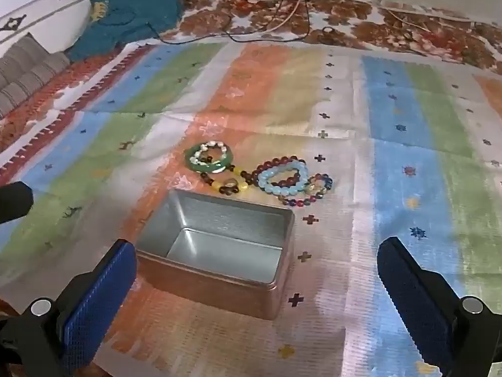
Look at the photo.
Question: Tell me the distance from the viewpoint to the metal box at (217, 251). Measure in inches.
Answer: 13.2

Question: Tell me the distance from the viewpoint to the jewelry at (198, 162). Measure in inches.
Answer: 17.7

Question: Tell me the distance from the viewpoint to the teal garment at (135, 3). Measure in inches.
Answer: 38.3

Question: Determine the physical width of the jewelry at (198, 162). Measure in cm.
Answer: 7.6

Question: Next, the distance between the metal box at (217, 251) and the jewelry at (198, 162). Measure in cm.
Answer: 16.0

